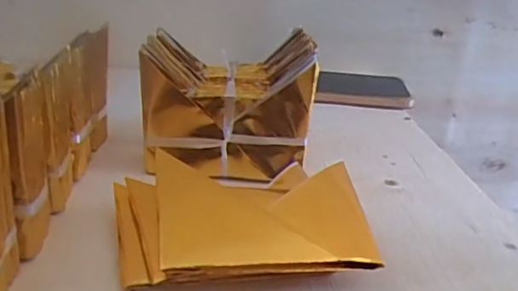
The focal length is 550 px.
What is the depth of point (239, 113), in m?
0.308
